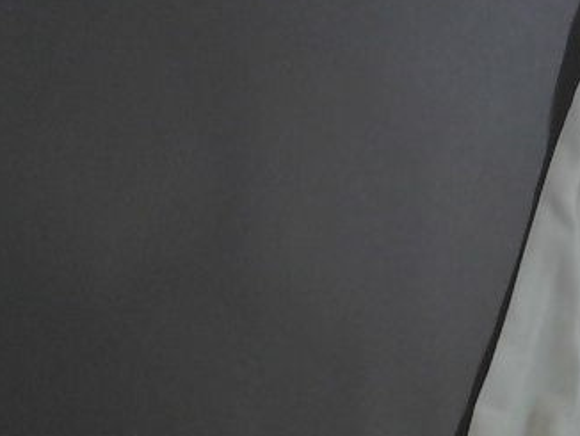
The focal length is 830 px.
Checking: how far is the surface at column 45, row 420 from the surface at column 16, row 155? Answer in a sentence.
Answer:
The estimated distance from the surface at column 16, row 155 to the surface at column 45, row 420 is 5.4 cm.
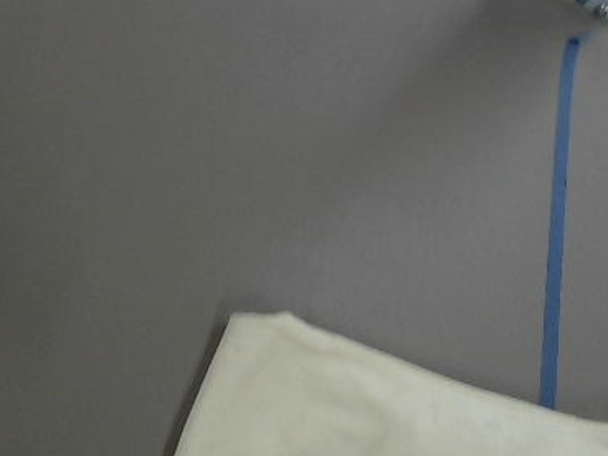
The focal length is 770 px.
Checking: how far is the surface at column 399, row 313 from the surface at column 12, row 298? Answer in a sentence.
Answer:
The estimated distance from the surface at column 12, row 298 to the surface at column 399, row 313 is 17.3 cm.
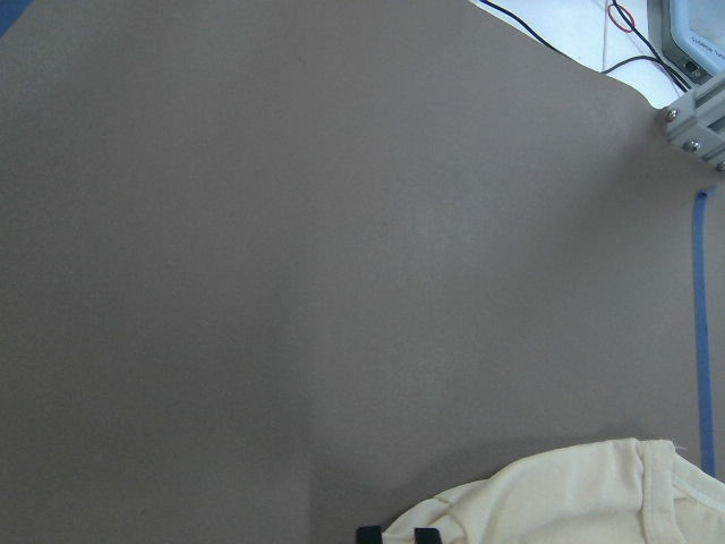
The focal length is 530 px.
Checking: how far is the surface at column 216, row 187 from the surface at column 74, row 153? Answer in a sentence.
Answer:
The estimated distance from the surface at column 74, row 153 to the surface at column 216, row 187 is 5.7 cm.
